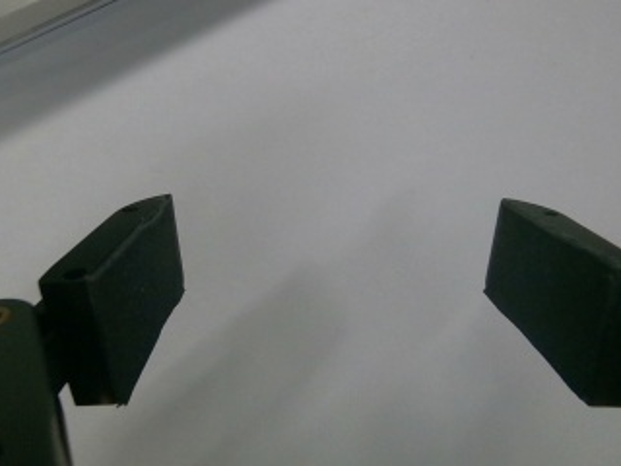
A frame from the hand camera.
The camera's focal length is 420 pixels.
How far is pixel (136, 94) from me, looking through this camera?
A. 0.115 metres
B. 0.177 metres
B. 0.177 metres
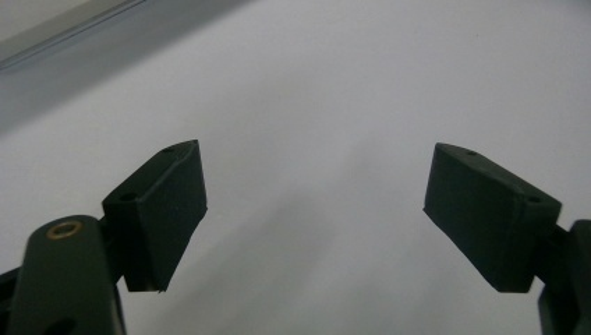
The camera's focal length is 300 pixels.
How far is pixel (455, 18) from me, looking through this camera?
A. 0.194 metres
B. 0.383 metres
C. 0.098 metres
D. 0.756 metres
A. 0.194 metres
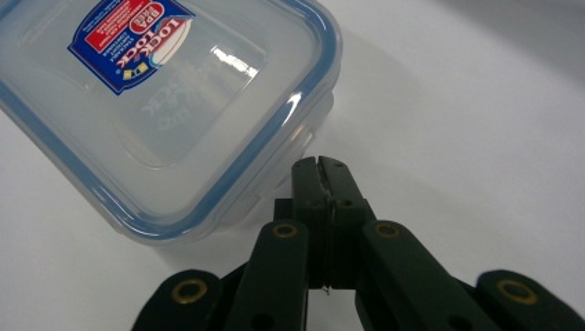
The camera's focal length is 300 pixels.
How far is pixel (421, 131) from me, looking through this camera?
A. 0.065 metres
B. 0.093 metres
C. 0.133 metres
C. 0.133 metres
